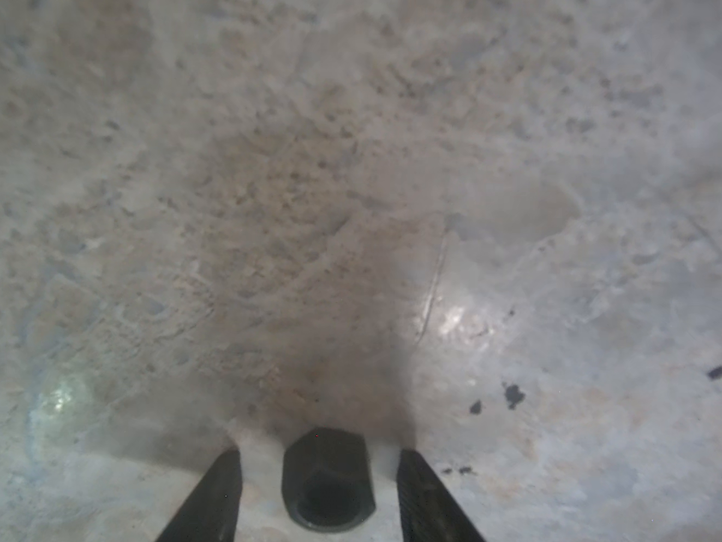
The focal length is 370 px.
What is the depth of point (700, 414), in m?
0.089
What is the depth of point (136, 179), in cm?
6.5
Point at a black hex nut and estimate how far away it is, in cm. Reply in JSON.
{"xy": [328, 493], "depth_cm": 8.3}
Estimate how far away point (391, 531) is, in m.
0.108
